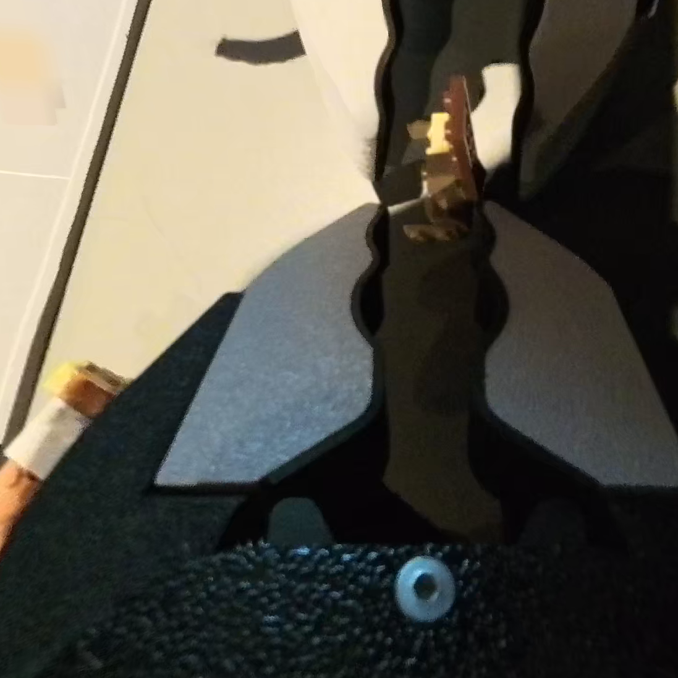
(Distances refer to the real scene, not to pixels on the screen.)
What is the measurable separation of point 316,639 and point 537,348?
5.0 cm

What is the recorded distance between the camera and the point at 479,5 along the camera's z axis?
0.492ft

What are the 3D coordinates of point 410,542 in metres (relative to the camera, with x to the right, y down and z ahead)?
(0.023, 0.055, 0.150)

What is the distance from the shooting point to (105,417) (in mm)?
81

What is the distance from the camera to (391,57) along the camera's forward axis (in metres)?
0.116

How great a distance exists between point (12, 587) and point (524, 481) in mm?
59

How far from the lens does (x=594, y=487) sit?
0.061 meters

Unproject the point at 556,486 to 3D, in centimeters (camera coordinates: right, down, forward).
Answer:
(2.9, 1.9, 6.4)

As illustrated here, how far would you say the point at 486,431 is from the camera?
0.070 metres

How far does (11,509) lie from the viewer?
150mm

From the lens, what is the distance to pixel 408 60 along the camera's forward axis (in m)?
0.158

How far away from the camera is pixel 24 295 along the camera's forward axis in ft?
0.644

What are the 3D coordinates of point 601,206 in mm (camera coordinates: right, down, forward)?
(81, -40, 135)

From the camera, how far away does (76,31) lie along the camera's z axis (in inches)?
7.90
